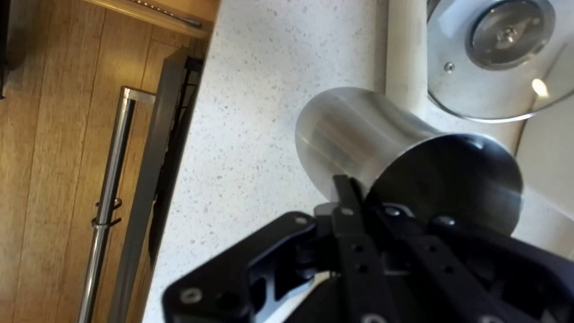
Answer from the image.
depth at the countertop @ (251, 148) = 32 cm.
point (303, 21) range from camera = 30 cm.
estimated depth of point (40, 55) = 100 cm.
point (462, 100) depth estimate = 37 cm.
